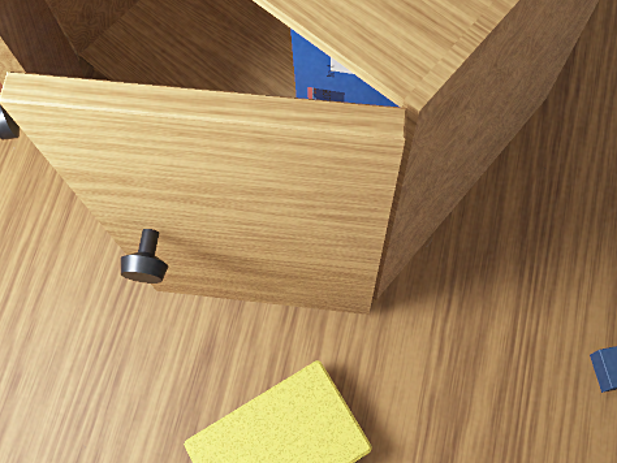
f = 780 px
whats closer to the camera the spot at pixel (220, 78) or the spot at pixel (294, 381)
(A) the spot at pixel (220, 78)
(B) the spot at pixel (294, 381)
B

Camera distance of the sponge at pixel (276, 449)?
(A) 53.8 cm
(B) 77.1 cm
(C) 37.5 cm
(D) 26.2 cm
A

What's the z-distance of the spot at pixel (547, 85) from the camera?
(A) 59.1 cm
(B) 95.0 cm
A

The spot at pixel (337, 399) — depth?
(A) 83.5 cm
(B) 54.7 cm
B

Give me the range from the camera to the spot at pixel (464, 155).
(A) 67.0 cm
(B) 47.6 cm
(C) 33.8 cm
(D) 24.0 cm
B

